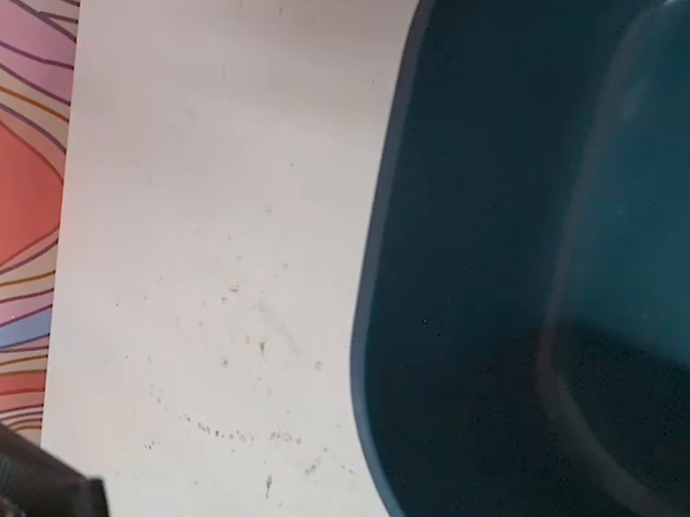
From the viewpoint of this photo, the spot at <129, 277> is 460 millimeters away.
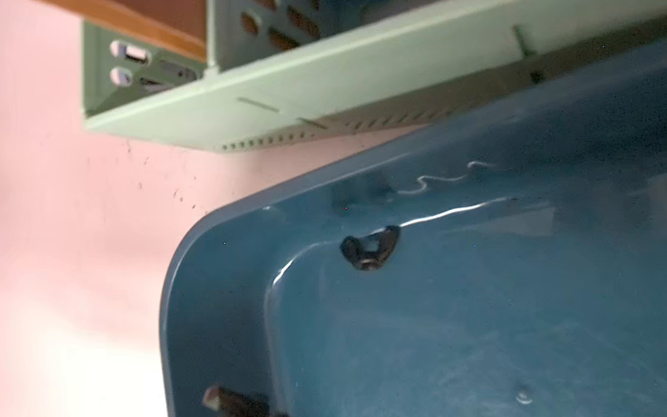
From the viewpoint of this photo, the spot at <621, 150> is 147 millimeters away.
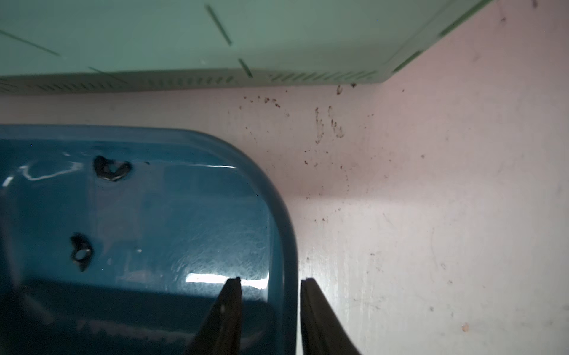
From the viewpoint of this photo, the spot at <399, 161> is 132 millimeters away.
